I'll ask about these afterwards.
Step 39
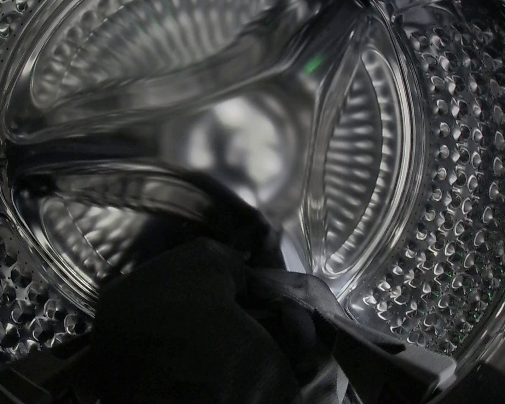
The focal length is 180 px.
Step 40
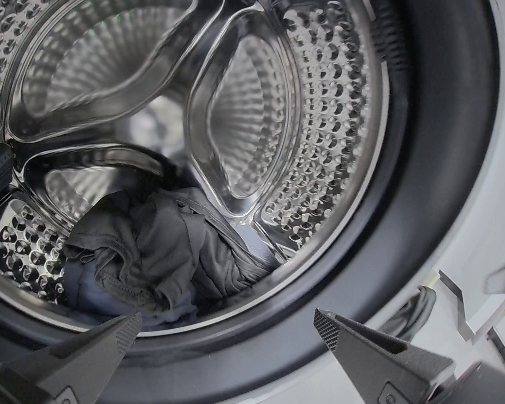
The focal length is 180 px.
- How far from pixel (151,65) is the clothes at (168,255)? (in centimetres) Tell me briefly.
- The distance is about 24.1 cm.
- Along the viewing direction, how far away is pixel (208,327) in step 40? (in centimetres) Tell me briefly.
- Maybe 14.6 cm.
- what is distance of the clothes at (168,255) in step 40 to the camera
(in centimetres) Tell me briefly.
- The clothes at (168,255) in step 40 sits about 16.9 cm away.
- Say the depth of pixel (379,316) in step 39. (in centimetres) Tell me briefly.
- Approximately 20.9 cm.
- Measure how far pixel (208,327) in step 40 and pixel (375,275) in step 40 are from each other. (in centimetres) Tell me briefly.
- About 15.0 cm, straight-line.
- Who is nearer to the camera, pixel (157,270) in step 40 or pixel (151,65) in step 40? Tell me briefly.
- Pixel (157,270) in step 40 is in front.
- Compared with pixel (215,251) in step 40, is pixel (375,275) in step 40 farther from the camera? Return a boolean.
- False
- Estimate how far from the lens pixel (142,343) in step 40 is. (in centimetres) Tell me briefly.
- Approximately 11.2 cm.
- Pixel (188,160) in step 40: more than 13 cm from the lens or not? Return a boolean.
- True
